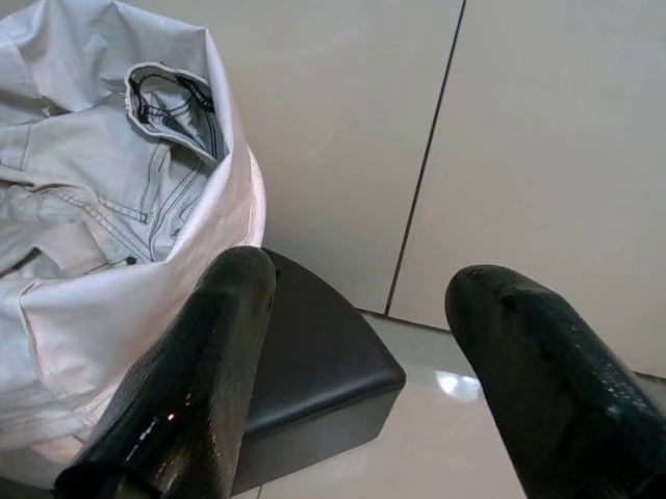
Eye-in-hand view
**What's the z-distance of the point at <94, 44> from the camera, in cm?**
I'd say 41.0 centimeters.

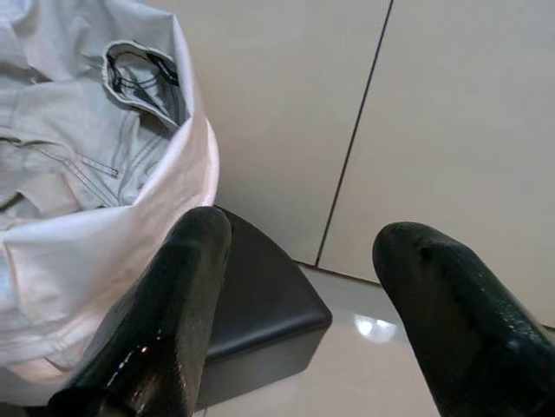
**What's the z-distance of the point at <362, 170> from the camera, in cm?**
I'd say 55.6 centimeters.

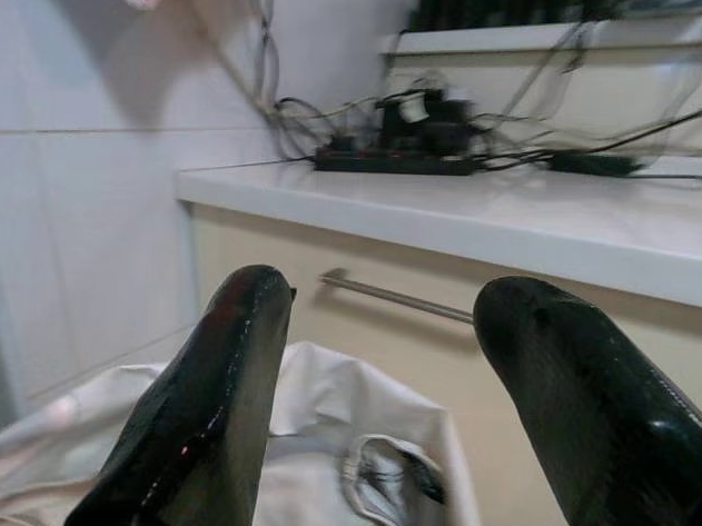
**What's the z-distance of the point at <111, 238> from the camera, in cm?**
I'd say 52.3 centimeters.

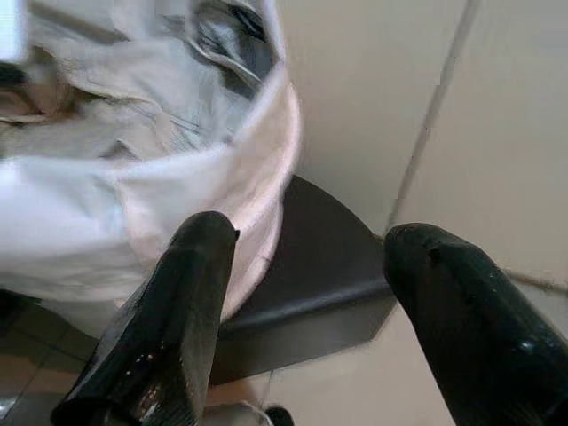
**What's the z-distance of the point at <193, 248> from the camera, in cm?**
I'd say 7.7 centimeters.

